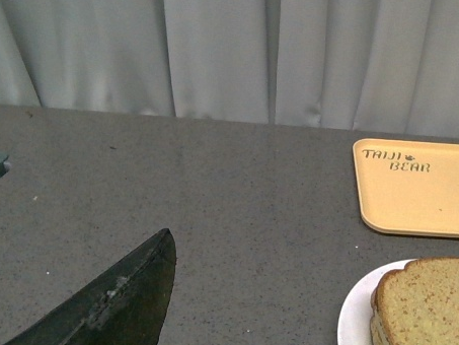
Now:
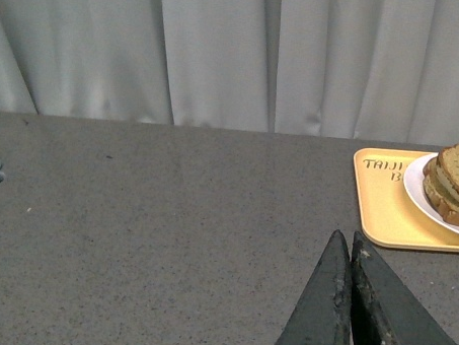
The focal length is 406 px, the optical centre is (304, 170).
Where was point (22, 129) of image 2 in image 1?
[27, 121]
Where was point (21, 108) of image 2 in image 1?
[26, 101]
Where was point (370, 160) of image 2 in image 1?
[369, 150]
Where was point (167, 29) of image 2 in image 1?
[169, 22]
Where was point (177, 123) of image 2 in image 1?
[179, 115]
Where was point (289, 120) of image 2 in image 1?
[289, 111]
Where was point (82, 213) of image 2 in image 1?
[87, 201]
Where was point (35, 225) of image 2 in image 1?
[42, 213]
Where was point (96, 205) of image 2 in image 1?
[101, 194]
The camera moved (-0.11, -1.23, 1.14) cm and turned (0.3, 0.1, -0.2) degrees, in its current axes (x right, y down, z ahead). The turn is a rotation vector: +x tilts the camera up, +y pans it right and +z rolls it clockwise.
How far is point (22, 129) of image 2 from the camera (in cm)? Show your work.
In image 1: (27, 121)
Lens distortion: small
Corrected for the turn = (27, 121) rotated by (-0.3, -0.1, 0.2) degrees = (26, 122)
Shift in y = 122 - 129 = -7 px, too small to triangulate
Estimated depth ≈ 69.8 cm
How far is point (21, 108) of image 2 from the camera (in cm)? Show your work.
In image 1: (26, 101)
Lens distortion: small
Corrected for the turn = (26, 101) rotated by (-0.3, -0.1, 0.2) degrees = (25, 102)
Shift in y = 102 - 108 = -6 px, too small to triangulate
Estimated depth ≈ 73.7 cm
